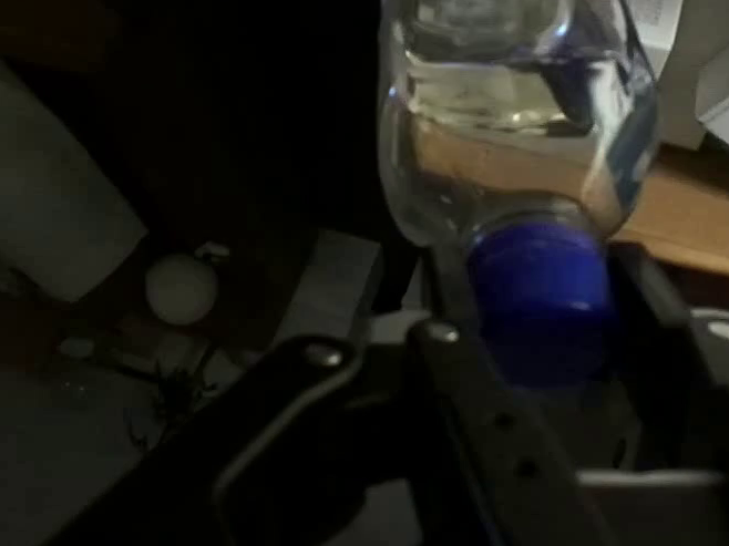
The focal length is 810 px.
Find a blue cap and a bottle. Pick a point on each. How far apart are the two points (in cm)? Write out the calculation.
Blue cap: at (538, 278), depth ≈ 15.5 cm
Bottle: at (519, 112), depth ≈ 18.5 cm
Difference across the image ≈ 3.6 cm
Depth difference = 18.5 - 15.5 = 3.0 cm
Total distance = sqrt(difference across the image^2 + depth difference^2) = sqrt(3.6^2 + 3.0^2) = 4.7 cm
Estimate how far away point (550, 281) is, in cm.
15.4
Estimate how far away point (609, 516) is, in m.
0.092
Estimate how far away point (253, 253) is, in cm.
298.1
